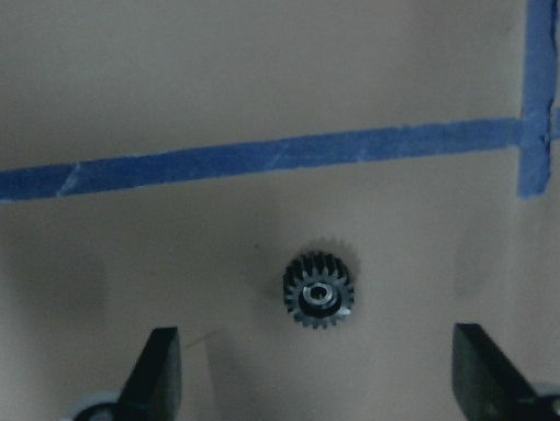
The side-to-side move that centers the gripper on the small dark bearing gear at 318,289 is 2 mm to the right.
For the arm to point straight at the small dark bearing gear at 318,289, its up/down shift in the gripper's own frame is 16 mm up.
